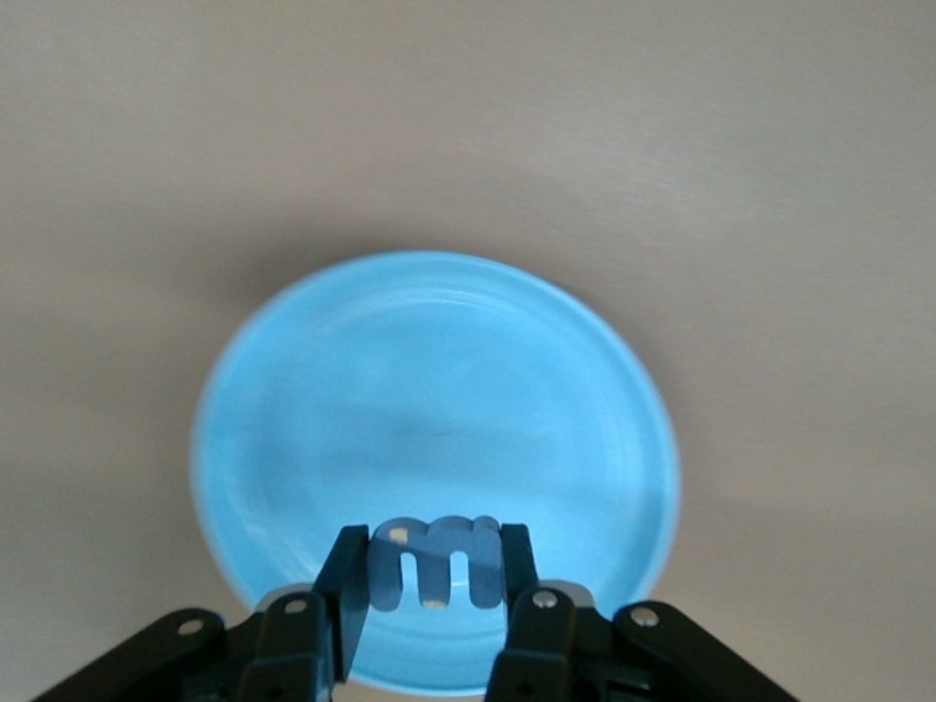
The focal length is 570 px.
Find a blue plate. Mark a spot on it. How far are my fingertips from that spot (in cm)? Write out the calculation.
Where the fingertips would meet: at (434, 559), depth: about 16.4 cm
Blue plate: at (427, 386), depth: about 24.1 cm
Ahead = object depth - fingertip depth = 24.1 - 16.4 = 7.7 cm
Right of the fingertips: about -0.8 cm
Down from the fingertips: about -4.6 cm
Straight-line distance = sqrt(ahead^2 + right^2 + down^2) = sqrt(7.7^2 + (-0.8)^2 + (-4.6)^2) = 9.0 cm
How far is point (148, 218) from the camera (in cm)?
23.8
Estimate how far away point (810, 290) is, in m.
0.224
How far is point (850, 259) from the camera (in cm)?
22.1
